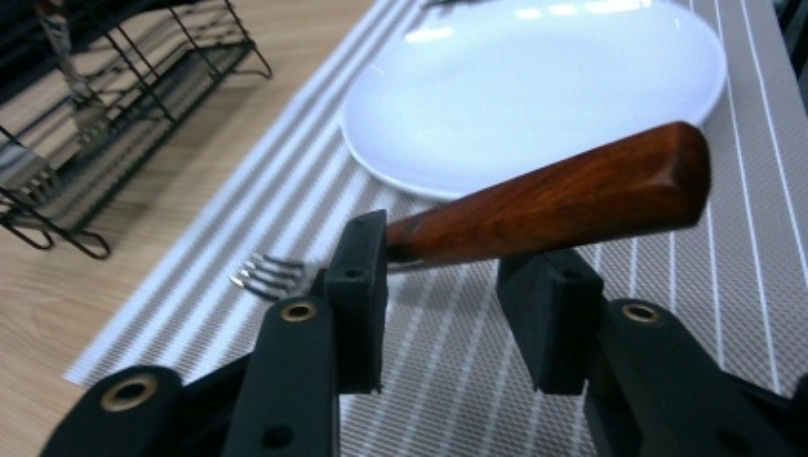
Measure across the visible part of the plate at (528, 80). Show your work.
Physical size: about 19.8 cm
Edge pixels: (343, 136), (708, 26)
Apparent size = sqrt((708 - 343)^2 + (136 - 26)^2) = 381 px
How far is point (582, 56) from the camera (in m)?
0.25
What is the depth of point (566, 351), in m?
0.08
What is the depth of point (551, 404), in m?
0.13
